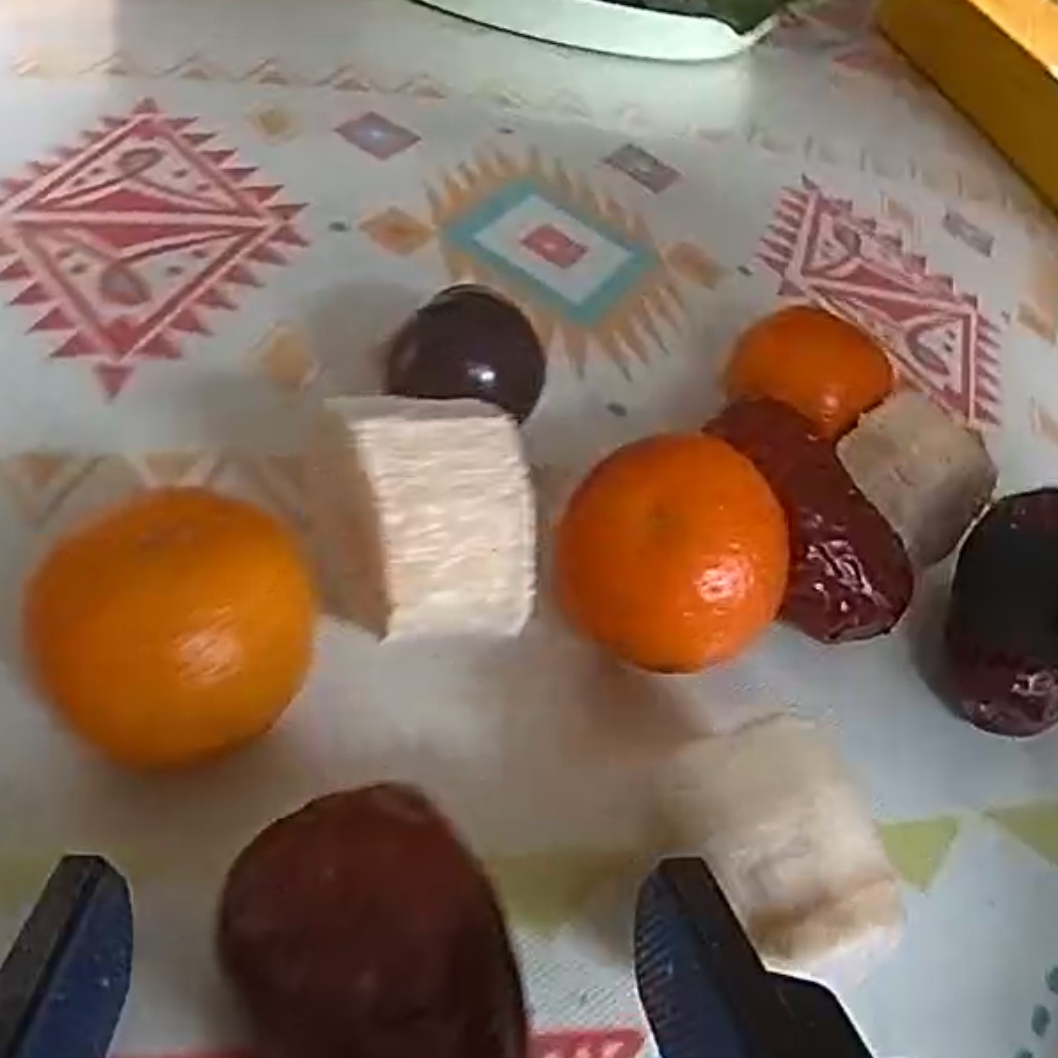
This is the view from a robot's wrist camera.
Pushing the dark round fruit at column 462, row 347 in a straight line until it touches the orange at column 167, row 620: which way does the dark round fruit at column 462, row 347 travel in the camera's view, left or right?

left

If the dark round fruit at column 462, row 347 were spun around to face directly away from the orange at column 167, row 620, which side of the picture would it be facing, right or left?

right

